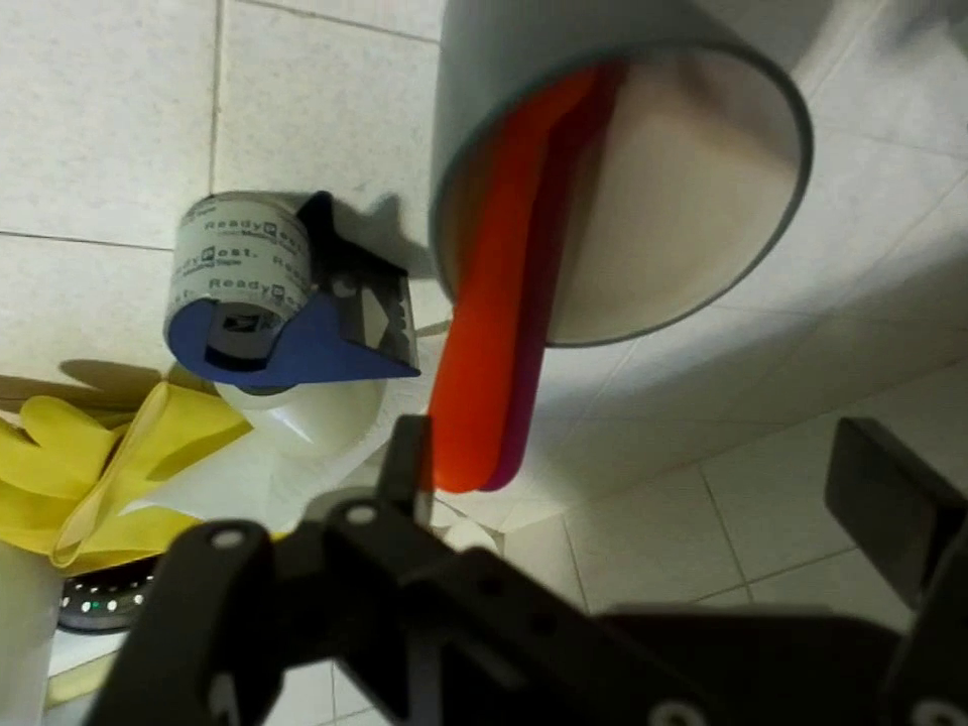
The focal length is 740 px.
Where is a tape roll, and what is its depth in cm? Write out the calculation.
Pixel: (240, 268)
Endpoints: (228, 381), (252, 192)
Span in pixels = √((252 - 228)² + (381 - 192)²) = 191 px
Actual span ≈ 7.1 cm
Distance from the camera = focal length · actual span / span in pixels = 740 · 7.1 / 191 = 27.5 cm
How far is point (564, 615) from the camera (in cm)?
8.6
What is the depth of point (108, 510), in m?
0.36
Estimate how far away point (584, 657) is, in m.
0.08
